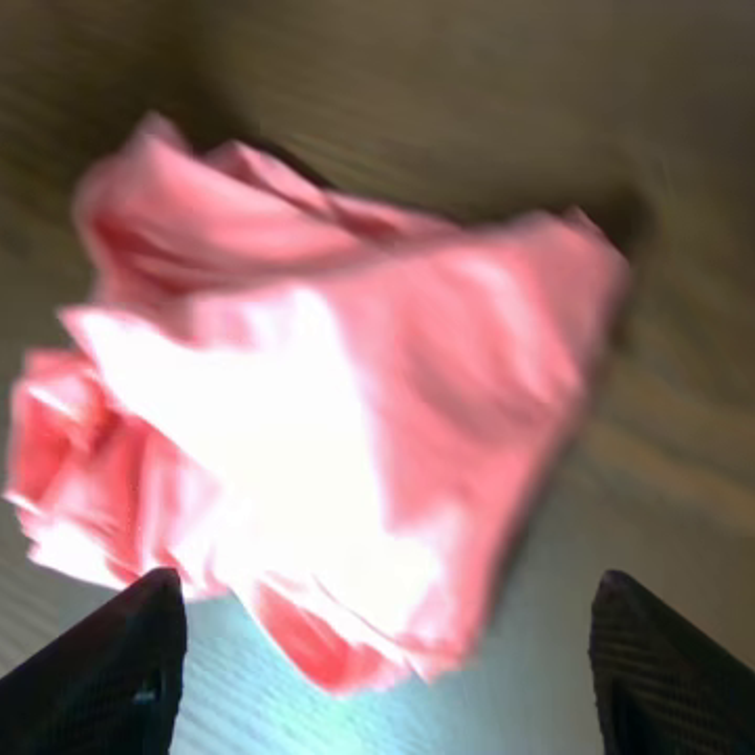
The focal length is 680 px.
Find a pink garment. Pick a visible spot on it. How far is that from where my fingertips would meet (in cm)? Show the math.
Where the fingertips would meet: at (386, 624), depth ≈ 9.5 cm
Pink garment: at (290, 430), depth ≈ 19.9 cm
Ahead = object depth - fingertip depth = 19.9 - 9.5 = 10.4 cm
Right of the fingertips ≈ -2.8 cm
Down from the fingertips ≈ -1.8 cm
Straight-line distance = sqrt(ahead^2 + right^2 + down^2) = sqrt(10.4^2 + (-2.8)^2 + (-1.8)^2) = 10.9 cm
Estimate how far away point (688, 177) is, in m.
0.25
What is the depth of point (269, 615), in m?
0.26
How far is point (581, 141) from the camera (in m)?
0.26
